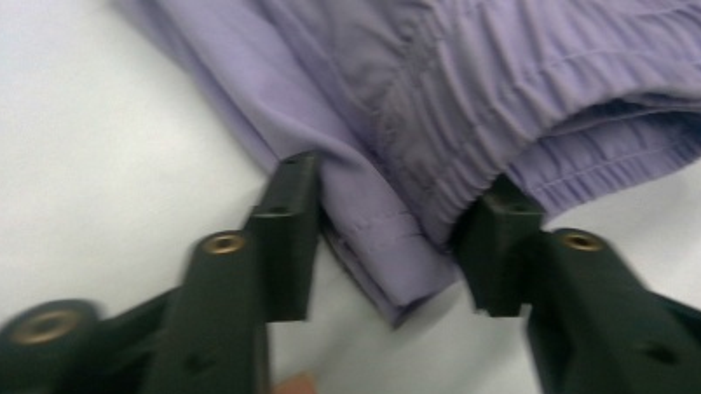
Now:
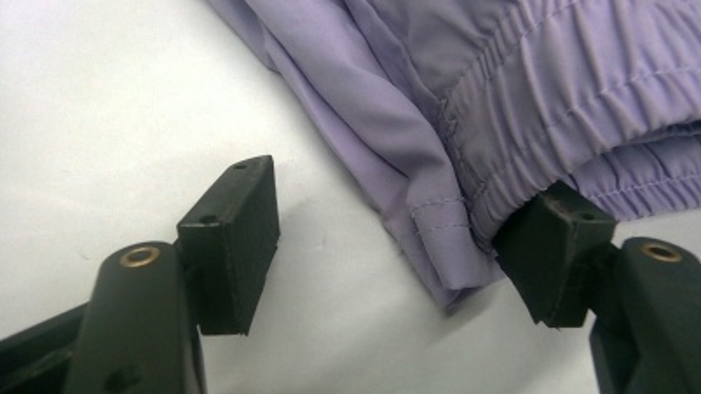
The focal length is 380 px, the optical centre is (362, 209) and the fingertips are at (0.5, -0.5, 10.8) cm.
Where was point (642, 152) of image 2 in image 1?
[578, 139]
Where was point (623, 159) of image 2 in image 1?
[562, 148]
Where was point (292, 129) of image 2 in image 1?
[226, 151]
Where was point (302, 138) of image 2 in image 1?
[237, 161]
